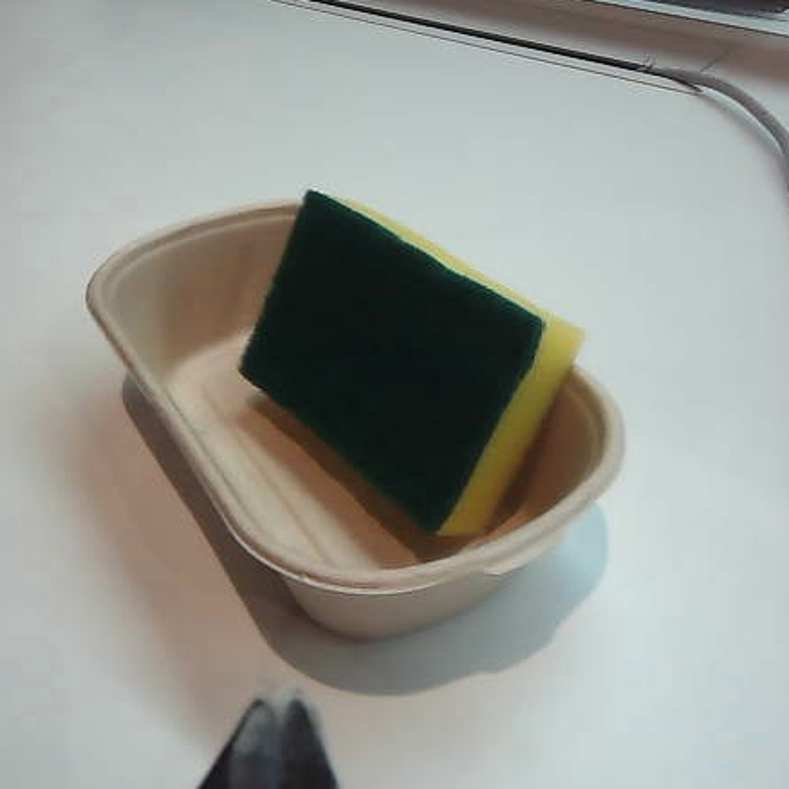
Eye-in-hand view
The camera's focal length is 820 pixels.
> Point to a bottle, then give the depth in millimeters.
Can't see any bottle
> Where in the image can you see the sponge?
column 394, row 372
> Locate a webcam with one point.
No webcam in this image
